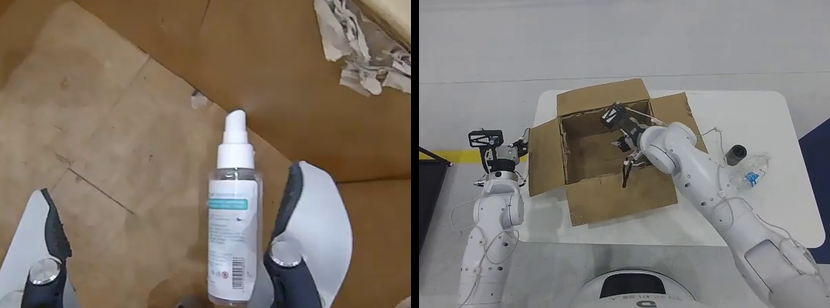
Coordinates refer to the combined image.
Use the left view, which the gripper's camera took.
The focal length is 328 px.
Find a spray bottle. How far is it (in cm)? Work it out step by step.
Position in the image: (234, 236)
Endpoints: (207, 207), (261, 208)
Size in pixels = sqrt((261 - 207)^2 + (208 - 207)^2) = 54 px
Physical size: about 3.8 cm
Distance = focal length * physical size / size in pixels = 328 * 3.8 / 54 = 23.1 cm
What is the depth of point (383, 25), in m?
0.120
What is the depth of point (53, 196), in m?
0.248
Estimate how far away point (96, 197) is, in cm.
25.2
